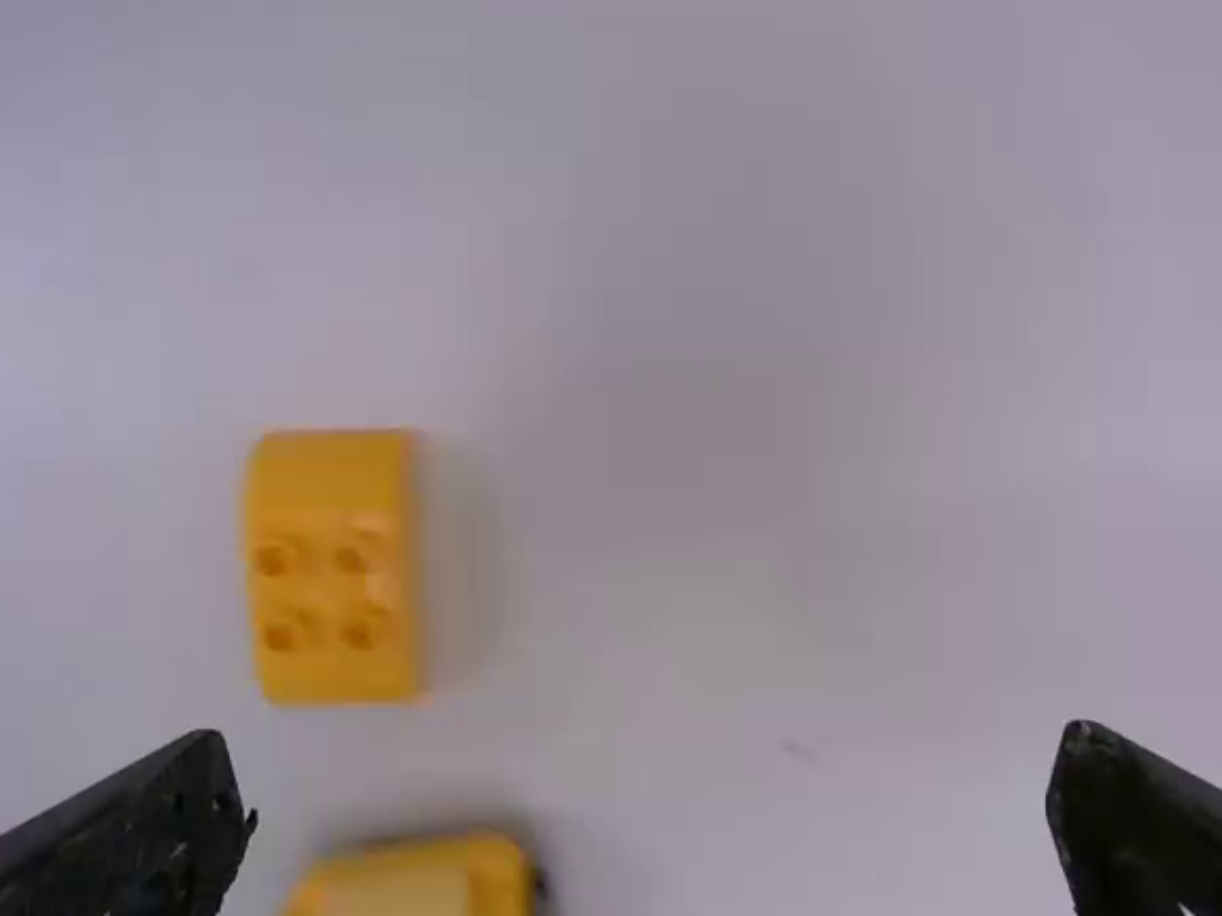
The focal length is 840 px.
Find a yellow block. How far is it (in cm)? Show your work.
Position in the image: (447, 904)
Edge pixels: (290, 901), (530, 901)
Apparent size = 530 - 290 = 240 px
True size ≈ 5.2 cm
Distance = focal length * true size / apparent size = 840 * 5.2 / 240 = 18.2 cm
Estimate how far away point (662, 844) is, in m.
0.209
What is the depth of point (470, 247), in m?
0.184
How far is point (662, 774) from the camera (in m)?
0.206
